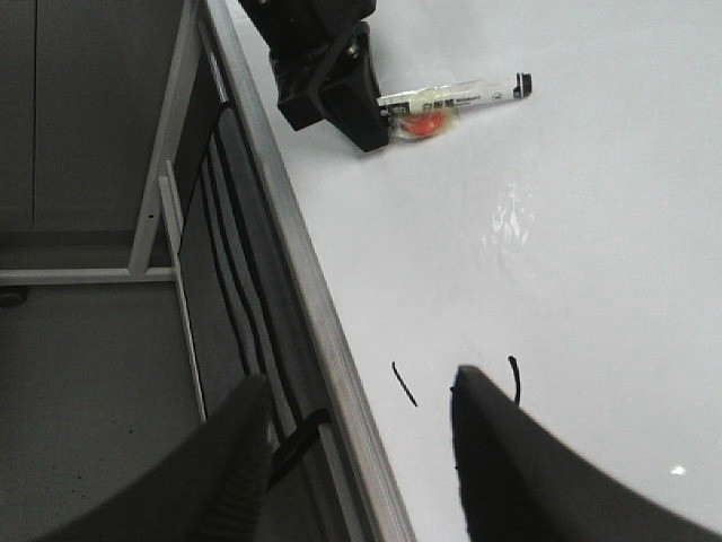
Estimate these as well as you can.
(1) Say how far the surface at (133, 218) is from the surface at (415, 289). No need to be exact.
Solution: 0.95 m
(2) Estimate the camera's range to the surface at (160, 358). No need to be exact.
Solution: 1.18 m
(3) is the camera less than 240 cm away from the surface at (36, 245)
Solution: yes
